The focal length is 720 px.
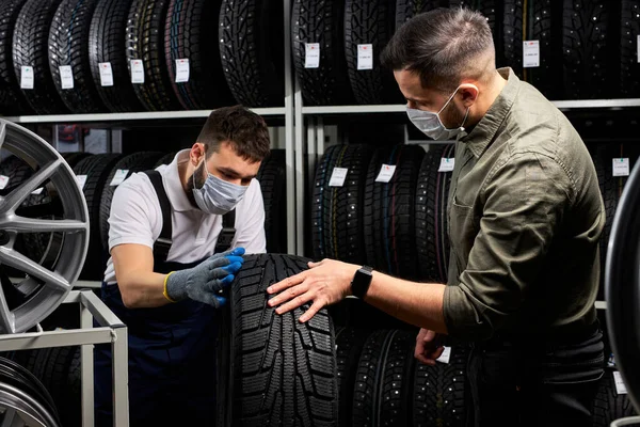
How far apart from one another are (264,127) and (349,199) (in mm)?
972

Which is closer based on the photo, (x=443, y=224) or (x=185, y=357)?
(x=185, y=357)

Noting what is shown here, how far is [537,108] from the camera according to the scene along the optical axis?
191 cm

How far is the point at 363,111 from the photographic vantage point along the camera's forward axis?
368 cm

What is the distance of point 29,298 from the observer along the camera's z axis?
2195 millimetres

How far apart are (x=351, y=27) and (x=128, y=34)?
1.33 m

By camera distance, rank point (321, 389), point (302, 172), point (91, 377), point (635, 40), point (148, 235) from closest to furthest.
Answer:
1. point (321, 389)
2. point (91, 377)
3. point (148, 235)
4. point (635, 40)
5. point (302, 172)

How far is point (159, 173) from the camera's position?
114 inches

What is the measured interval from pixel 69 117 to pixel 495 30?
8.15 feet

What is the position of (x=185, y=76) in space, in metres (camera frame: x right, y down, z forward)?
(-0.74, -0.75, 3.93)

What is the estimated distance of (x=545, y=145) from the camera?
5.86 feet

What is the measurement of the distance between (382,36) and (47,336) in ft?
7.64

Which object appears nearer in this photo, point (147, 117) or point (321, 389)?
point (321, 389)

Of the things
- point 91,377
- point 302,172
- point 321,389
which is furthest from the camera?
point 302,172

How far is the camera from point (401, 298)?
6.22ft

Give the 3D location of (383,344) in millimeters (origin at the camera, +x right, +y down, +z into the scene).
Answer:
(326, 671, 3684)

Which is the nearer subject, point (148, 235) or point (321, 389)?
point (321, 389)

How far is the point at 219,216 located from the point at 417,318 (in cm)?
135

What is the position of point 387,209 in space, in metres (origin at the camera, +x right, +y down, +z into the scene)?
(0.34, -0.02, 3.63)

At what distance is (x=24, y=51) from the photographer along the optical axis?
14.0 ft

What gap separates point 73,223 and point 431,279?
76.9 inches

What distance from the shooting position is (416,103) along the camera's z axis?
6.78ft

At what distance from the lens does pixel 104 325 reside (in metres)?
2.14
